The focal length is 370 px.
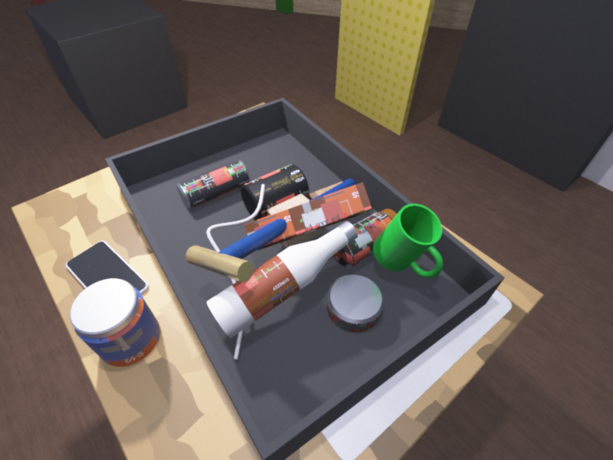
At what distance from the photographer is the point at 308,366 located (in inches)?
20.57

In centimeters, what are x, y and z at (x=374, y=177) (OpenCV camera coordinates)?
(12.4, -9.6, 68.0)

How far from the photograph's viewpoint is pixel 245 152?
841 mm

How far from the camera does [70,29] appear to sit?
1.755 metres

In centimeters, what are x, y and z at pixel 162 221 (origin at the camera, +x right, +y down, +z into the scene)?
(-27.2, -1.7, 70.3)

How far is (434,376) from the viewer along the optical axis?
0.517m

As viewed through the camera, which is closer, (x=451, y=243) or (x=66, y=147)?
(x=451, y=243)

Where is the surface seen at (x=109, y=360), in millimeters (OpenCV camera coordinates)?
(-266, 177, 505)

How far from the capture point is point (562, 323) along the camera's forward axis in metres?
1.337

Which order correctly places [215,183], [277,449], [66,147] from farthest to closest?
[66,147] → [215,183] → [277,449]

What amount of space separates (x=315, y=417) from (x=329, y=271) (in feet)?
0.848

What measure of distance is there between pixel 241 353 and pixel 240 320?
0.238 ft

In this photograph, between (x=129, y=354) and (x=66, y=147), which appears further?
(x=66, y=147)

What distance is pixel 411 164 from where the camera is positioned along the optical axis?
192.2 centimetres

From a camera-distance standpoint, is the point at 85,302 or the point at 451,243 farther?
the point at 451,243

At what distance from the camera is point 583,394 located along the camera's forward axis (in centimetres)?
117.6

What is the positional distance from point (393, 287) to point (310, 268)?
0.169 metres

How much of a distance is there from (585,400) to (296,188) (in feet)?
3.870

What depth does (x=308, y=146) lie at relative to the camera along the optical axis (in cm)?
84.0

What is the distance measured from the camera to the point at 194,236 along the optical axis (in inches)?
26.72

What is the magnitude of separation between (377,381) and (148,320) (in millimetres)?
316

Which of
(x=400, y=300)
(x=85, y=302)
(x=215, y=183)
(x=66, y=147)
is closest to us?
(x=85, y=302)

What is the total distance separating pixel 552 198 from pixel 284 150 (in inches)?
59.54
